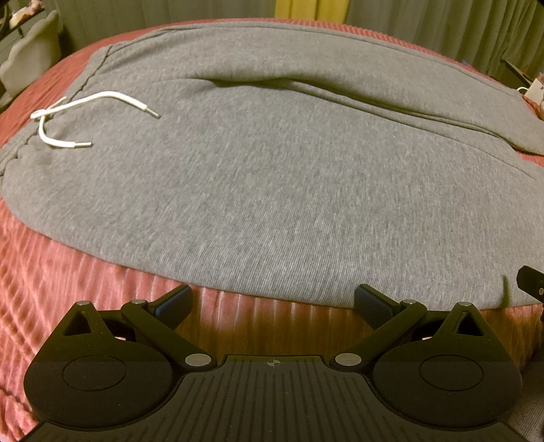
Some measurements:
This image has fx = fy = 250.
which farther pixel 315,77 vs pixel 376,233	pixel 315,77
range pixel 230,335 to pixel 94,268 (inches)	4.8
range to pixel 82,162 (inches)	7.8
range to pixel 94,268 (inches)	6.4
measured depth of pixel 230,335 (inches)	5.7
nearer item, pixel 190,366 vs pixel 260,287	pixel 190,366
